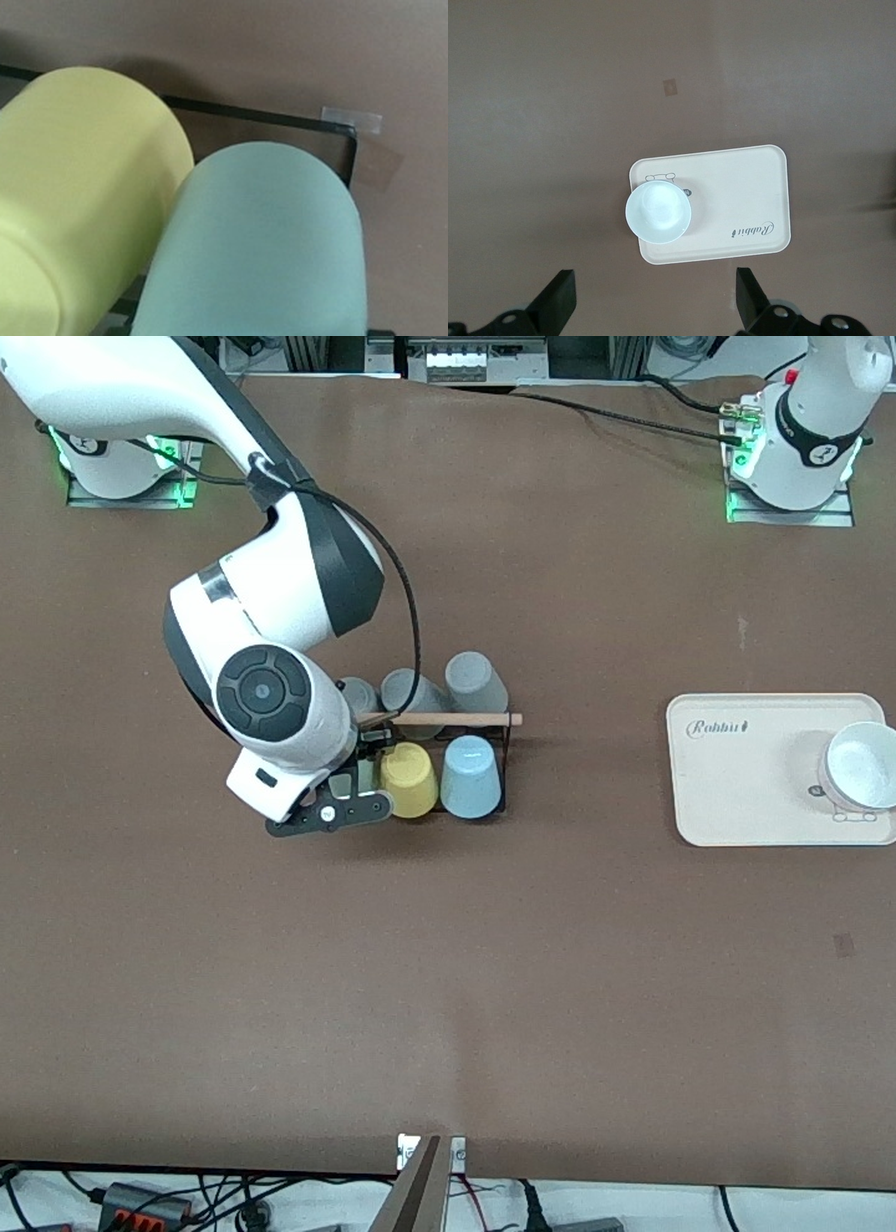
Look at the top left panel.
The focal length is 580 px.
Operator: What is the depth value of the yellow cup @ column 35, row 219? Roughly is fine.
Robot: 15 centimetres
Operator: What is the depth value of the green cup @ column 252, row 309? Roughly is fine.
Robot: 13 centimetres
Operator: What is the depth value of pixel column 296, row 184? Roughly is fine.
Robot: 18 centimetres
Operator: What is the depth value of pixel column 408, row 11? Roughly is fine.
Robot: 26 centimetres
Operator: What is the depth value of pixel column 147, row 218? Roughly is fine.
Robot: 19 centimetres
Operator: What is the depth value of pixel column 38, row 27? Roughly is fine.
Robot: 30 centimetres
